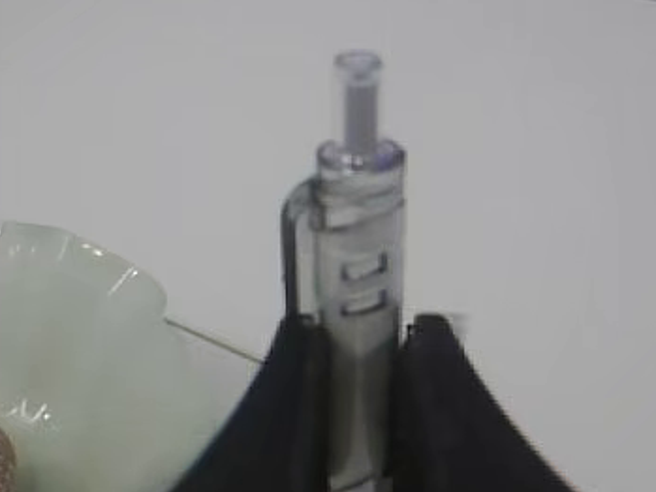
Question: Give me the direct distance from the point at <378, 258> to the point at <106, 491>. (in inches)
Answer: 9.4

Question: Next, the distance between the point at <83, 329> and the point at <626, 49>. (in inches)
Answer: 19.9

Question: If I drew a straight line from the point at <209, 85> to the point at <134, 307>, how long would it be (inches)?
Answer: 11.8

